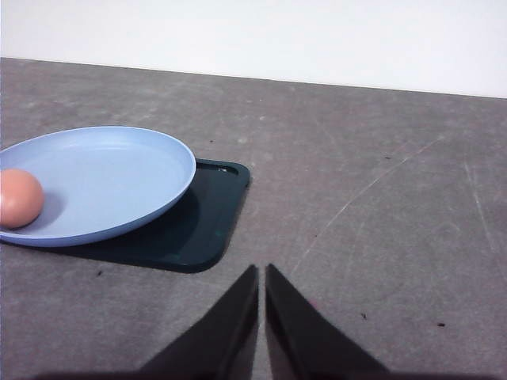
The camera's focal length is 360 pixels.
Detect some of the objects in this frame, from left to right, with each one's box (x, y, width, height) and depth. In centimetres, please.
1. light blue oval plate: [0, 126, 196, 121], 35.8 cm
2. black tray: [37, 159, 213, 113], 30.6 cm

